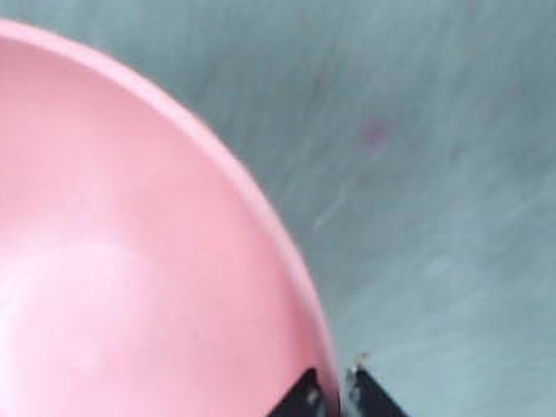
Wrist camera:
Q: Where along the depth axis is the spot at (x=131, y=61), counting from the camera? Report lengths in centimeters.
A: roughly 31.3 centimeters
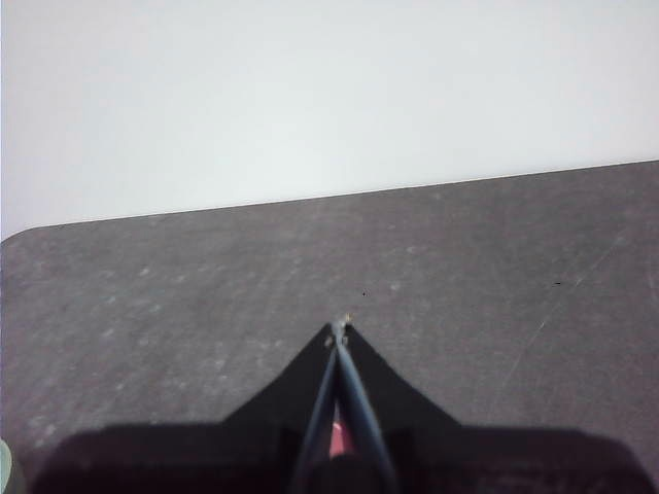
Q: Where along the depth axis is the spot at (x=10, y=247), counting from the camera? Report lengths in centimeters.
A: roughly 91.3 centimeters
